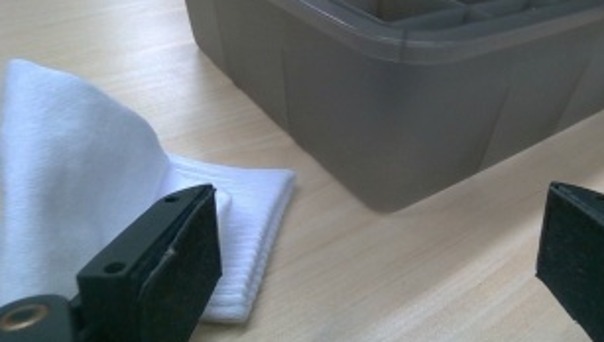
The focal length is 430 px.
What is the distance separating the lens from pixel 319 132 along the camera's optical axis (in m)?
0.187

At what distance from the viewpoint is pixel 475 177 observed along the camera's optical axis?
0.195 meters

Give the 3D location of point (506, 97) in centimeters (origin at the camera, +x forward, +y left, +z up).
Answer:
(16.4, -8.2, 2.9)

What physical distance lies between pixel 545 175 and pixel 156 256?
0.188m

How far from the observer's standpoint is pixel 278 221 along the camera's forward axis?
0.557ft

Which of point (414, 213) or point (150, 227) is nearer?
point (150, 227)

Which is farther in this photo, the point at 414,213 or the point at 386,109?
the point at 414,213

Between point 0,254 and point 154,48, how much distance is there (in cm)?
22.7

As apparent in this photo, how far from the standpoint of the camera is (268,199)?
16.9 centimetres

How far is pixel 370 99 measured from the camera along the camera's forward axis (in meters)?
0.144

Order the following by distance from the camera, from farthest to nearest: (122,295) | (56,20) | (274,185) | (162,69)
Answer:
(56,20), (162,69), (274,185), (122,295)

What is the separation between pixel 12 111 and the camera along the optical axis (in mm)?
115

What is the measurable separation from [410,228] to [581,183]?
0.303 ft

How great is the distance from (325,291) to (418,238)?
0.045 m

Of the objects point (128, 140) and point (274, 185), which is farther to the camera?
point (274, 185)

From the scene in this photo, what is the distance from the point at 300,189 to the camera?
0.623 ft

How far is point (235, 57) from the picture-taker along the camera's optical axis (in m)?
0.242

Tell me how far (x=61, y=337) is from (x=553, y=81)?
19.6cm

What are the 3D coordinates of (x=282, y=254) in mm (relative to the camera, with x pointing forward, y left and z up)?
(162, 7, -32)

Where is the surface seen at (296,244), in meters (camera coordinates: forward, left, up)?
(0.166, 0.002, -0.029)

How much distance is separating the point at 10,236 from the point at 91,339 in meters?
0.054

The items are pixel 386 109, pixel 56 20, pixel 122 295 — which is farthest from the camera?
pixel 56 20

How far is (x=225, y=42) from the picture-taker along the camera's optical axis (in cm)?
24.5
